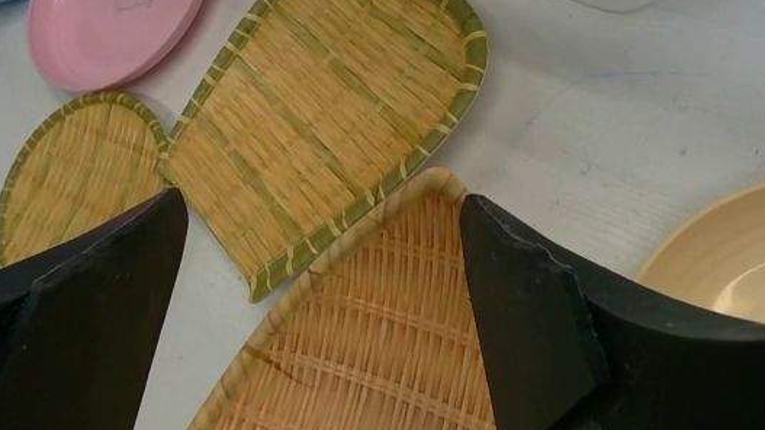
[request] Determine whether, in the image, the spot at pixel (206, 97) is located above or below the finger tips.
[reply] above
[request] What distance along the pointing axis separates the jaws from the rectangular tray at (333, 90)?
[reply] 177 mm
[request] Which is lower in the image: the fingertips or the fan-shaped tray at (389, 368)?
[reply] the fan-shaped tray at (389, 368)
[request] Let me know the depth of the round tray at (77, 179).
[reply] 445 mm
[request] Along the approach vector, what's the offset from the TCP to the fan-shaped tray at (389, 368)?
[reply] 16 mm
